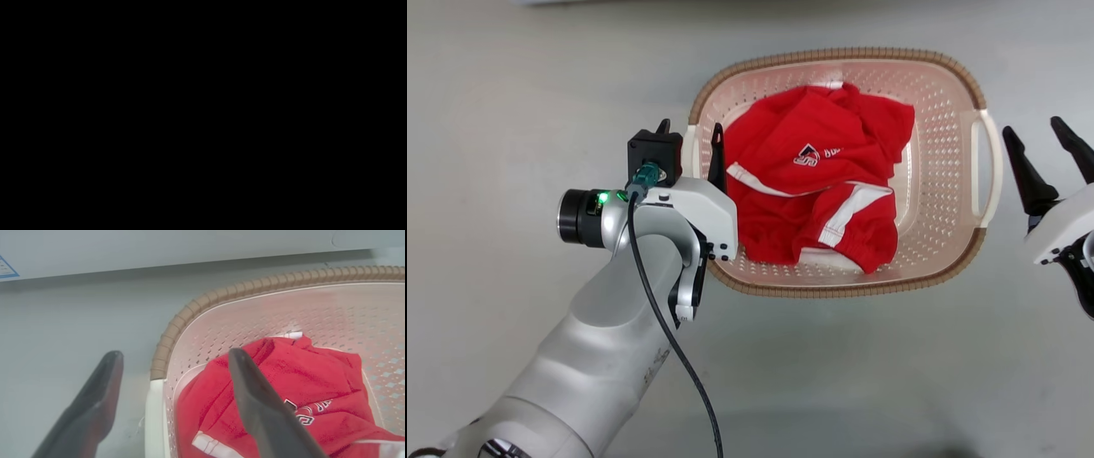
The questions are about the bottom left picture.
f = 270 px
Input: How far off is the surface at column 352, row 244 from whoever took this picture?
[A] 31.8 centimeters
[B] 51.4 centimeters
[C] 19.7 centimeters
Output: A
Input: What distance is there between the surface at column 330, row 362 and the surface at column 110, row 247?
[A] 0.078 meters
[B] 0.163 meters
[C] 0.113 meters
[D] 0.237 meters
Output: D
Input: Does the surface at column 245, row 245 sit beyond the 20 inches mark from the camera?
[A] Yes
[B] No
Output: B
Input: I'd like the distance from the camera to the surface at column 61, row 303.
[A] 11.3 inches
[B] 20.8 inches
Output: A
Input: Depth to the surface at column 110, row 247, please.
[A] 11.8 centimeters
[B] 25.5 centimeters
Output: B
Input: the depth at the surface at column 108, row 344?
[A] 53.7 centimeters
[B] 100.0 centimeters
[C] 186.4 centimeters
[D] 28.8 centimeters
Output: D
